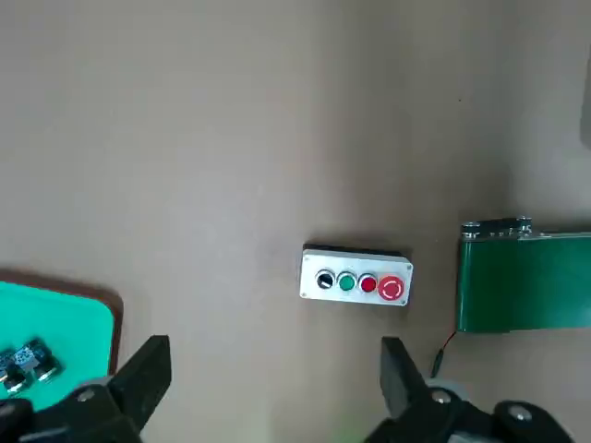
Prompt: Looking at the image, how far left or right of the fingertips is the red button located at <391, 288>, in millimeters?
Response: I'd say 142 mm right.

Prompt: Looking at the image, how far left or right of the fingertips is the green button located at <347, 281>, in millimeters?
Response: I'd say 78 mm right.

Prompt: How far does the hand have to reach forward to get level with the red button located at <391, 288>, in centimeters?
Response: The red button located at <391, 288>: 37.4 cm.

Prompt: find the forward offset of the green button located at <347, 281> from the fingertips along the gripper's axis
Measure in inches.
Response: Looks like 15.0 in.

